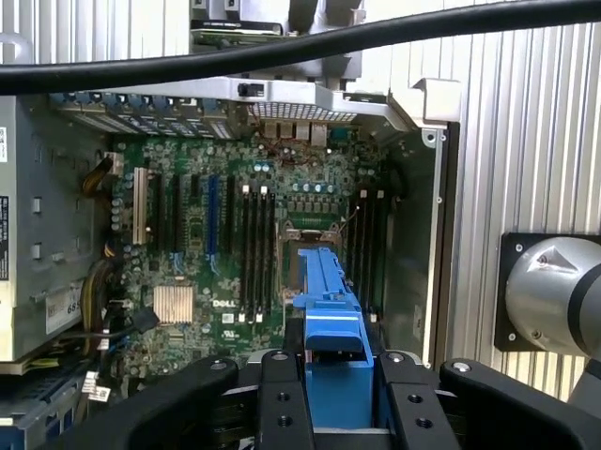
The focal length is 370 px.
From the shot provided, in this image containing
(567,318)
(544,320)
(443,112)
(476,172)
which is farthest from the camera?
(476,172)

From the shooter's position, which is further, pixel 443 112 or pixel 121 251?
pixel 121 251

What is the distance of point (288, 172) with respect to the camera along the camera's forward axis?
0.439m

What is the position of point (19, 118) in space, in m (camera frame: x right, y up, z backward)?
(-0.212, 0.084, -0.276)

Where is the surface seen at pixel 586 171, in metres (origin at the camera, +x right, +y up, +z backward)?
(0.385, 0.078, -0.491)

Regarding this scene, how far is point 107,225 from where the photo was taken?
16.83 inches

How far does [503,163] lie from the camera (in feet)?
1.571

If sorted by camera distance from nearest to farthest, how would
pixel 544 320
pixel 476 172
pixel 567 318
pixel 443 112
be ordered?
pixel 443 112 → pixel 567 318 → pixel 544 320 → pixel 476 172

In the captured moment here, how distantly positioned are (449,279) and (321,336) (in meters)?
0.223

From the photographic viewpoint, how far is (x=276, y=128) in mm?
423

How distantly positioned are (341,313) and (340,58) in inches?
14.98

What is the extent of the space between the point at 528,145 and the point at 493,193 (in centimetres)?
7.7

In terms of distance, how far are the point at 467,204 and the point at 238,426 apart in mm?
454

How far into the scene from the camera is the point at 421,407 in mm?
83

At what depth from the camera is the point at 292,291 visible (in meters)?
0.445

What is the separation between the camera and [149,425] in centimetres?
8.0

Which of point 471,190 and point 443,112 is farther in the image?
point 471,190

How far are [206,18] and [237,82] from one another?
0.649 feet

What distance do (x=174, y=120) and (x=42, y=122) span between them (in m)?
0.105

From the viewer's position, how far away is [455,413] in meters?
0.100

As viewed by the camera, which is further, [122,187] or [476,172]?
[476,172]

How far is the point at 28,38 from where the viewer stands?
41.7 centimetres

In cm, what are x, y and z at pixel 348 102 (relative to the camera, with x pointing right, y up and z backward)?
(4.0, 10.4, -30.4)
